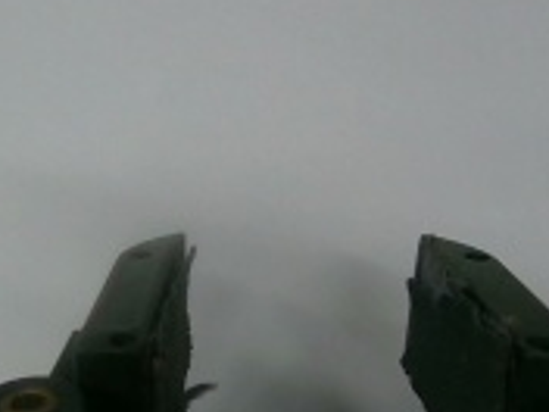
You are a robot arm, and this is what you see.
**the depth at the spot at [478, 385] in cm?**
The spot at [478, 385] has a depth from the camera of 7.9 cm.

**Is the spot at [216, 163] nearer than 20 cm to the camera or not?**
yes

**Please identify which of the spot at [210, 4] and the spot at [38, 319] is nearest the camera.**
Out of the spot at [210, 4] and the spot at [38, 319], closest to the camera is the spot at [38, 319].

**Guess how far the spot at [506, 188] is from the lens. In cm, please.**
The depth of the spot at [506, 188] is 15.2 cm.

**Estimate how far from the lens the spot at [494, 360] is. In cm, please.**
The z-distance from the camera to the spot at [494, 360] is 7.6 cm.

